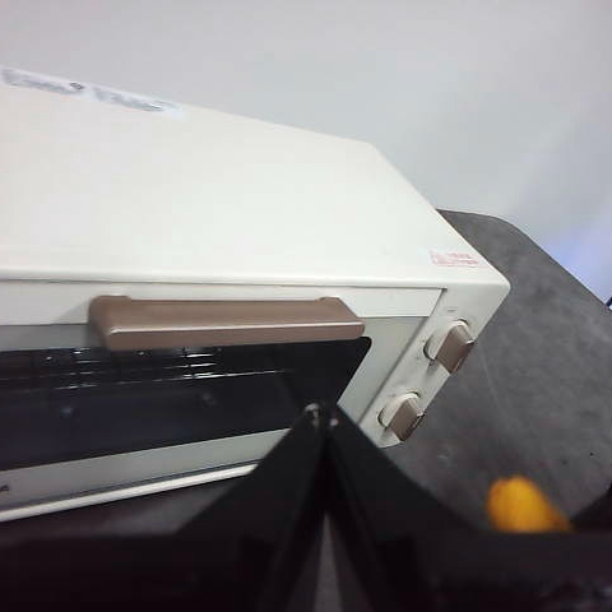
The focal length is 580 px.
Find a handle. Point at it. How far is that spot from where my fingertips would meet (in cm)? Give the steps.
Where the fingertips would meet: at (329, 445), depth ≈ 12.3 cm
Handle: at (129, 324), depth ≈ 23.5 cm
Ahead = object depth − fingertip depth = 23.5 − 12.3 = 11.2 cm
Right of the fingertips ≈ -8.0 cm
Down from the fingertips ≈ -2.3 cm
Total distance = √(ahead² + right² + down²) = √(11.2² + (-8.0)² + (-2.3)²) = 14.0 cm
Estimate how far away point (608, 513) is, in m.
0.343
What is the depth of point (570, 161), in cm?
110.1
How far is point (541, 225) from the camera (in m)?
1.198
